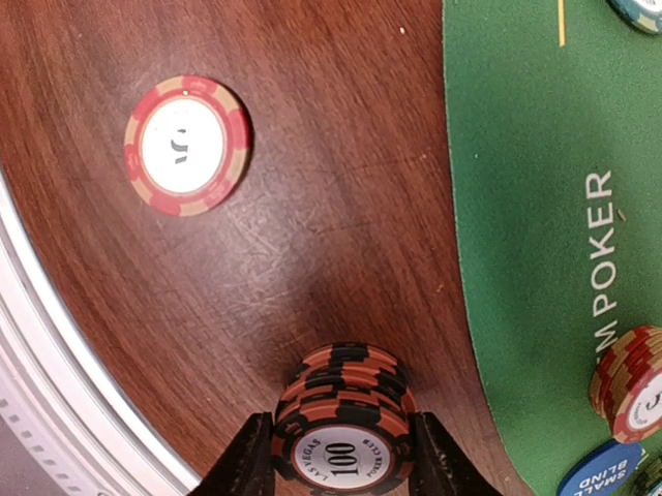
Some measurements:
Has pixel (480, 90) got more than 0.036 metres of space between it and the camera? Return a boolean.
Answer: True
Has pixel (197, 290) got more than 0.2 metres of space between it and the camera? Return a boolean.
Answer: False
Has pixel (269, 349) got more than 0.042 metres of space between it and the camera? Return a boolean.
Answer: True
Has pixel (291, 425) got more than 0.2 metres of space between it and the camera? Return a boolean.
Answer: False
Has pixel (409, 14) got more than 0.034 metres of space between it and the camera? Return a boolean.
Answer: True
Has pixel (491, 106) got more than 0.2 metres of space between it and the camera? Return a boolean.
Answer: False
